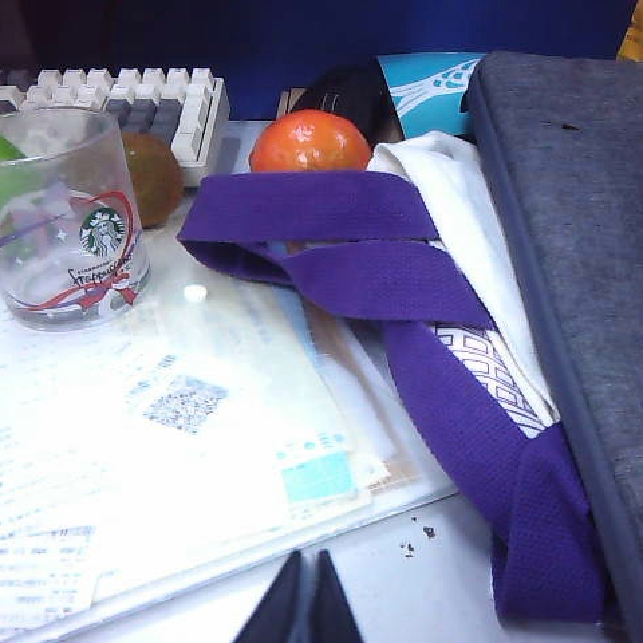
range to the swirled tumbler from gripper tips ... 23.5 cm.
